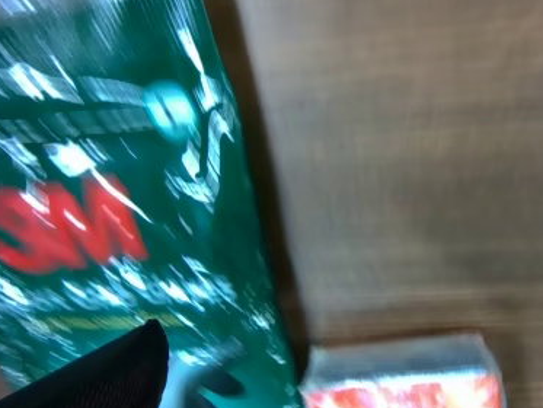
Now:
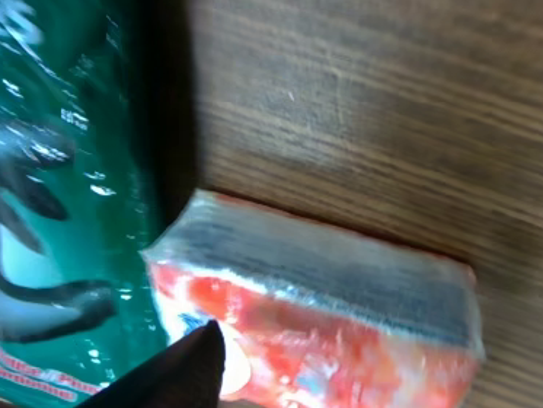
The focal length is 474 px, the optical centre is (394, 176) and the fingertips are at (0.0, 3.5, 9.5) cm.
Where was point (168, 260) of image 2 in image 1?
[314, 387]
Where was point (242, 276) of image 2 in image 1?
[358, 381]
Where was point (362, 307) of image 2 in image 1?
[426, 370]
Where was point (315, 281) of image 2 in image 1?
[397, 368]
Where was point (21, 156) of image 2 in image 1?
[215, 365]
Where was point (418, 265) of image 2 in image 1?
[448, 341]
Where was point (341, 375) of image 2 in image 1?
out of view
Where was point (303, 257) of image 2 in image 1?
[385, 359]
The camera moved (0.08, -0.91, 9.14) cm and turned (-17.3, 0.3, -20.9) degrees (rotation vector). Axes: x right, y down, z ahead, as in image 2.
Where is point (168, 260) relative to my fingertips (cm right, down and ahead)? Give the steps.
In image 1: (314, 387)
Lens distortion: small
Corrected for the turn = (314, 387) rotated by (17.3, -0.3, 20.9) degrees = (277, 196)
Shift in x = 277 - 168 = 109 px
Pixels from centre = 277 - 394 = -117 px
Depth = (focal length * move right - pixels from centre * move ahead) / shift = (474 * 0.08 - (-117) * 9.14) / 109 = (37.92 - (-1069.38)) / 109 = 1107.3 / 109 = 10.2 cm
Right of the camera = (x - centre x) * depth / focal length = (168 - 394) * 10.2 / 474 = -4.9 cm
Down from the camera = (y - centre y) * depth / focal length = (260 - 176) * 10.2 / 474 = 1.8 cm
Offset = (right, down, depth) - fingertips = (-4.9, 1.8, 10.2) - (0.0, 3.5, 9.5) = (-4.9, -1.7, 0.7) cm
Between the fingers? maybe
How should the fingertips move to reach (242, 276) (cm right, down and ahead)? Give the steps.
In image 1: (358, 381)
Lens distortion: small
Corrected for the turn = (358, 381) rotated by (17.3, -0.3, 20.9) degrees = (317, 205)
Shift in x = 317 - 242 = 75 px
Pixels from centre = 317 - 394 = -77 px
Depth = (focal length * move right - pixels from centre * move ahead) / shift = (474 * 0.08 - (-77) * 9.14) / 75 = (37.92 - (-703.78)) / 75 = 741.7 / 75 = 9.9 cm
Right of the camera = (x - centre x) * depth / focal length = (242 - 394) * 9.9 / 474 = -3.2 cm
Down from the camera = (y - centre y) * depth / focal length = (276 - 176) * 9.9 / 474 = 2.1 cm
Offset = (right, down, depth) - fingertips = (-3.2, 2.1, 9.9) - (0.0, 3.5, 9.5) = (-3.2, -1.4, 0.4) cm
Between the fingers? maybe
